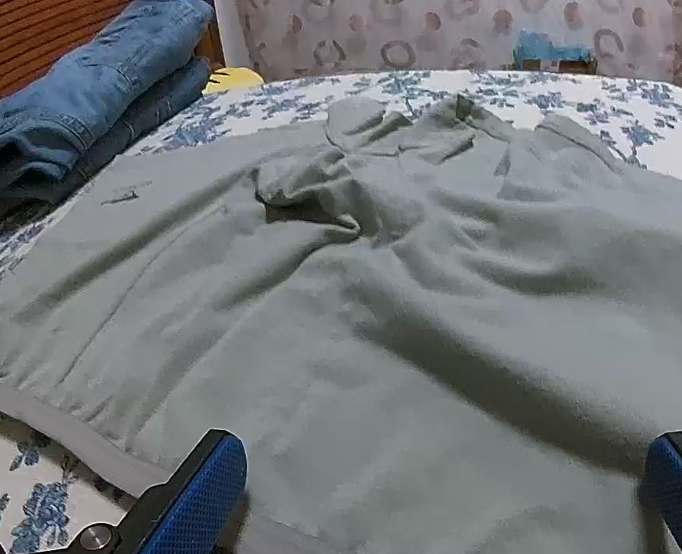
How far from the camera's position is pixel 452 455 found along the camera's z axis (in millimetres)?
118

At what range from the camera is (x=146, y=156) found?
0.379m

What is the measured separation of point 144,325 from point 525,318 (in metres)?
0.142

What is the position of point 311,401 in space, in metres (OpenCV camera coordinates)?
(-0.009, 0.036, 0.139)

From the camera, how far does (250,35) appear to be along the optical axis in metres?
2.152

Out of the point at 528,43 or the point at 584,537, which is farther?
the point at 528,43

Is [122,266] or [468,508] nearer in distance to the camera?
[468,508]

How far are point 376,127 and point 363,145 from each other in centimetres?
2.7

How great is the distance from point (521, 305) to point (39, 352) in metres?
0.203

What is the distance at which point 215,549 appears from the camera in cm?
11.2

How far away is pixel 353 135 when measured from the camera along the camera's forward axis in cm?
29.6

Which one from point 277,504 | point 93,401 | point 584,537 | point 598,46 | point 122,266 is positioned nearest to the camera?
point 584,537

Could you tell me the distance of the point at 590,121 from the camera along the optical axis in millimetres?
289

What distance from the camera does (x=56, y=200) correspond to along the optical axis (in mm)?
358

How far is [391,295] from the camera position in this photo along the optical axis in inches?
6.35

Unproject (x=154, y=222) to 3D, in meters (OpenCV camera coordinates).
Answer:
(-0.104, -0.030, 0.253)

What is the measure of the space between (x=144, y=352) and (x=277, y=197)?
0.104 meters

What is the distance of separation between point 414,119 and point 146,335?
8.72 inches

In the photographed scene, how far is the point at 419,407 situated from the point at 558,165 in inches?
6.58

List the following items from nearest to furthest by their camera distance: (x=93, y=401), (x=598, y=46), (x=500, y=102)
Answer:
1. (x=93, y=401)
2. (x=500, y=102)
3. (x=598, y=46)

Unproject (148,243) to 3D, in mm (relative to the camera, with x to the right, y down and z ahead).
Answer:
(-103, -18, 243)

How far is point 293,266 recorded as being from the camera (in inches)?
7.80

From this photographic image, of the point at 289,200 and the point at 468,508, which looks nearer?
the point at 468,508
